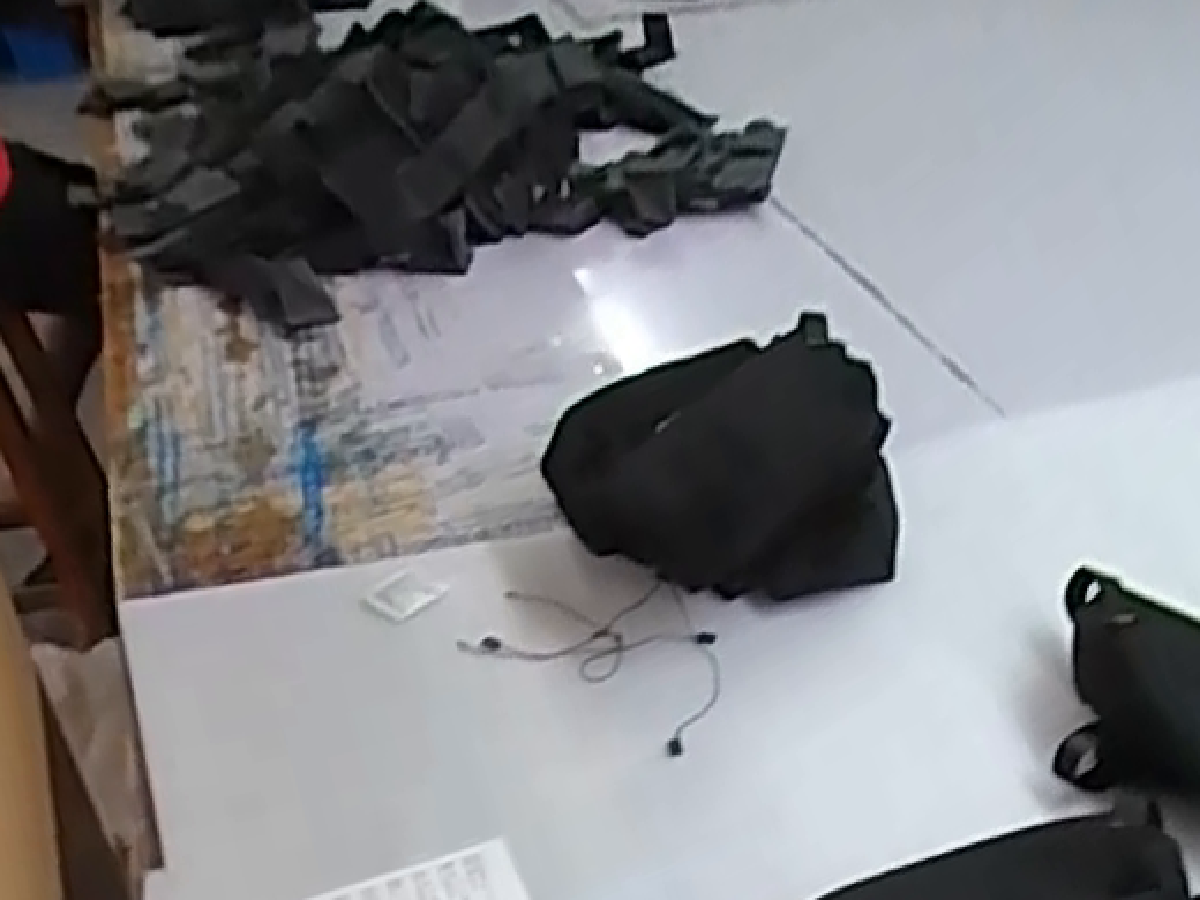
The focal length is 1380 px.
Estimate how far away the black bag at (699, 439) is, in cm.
84.4
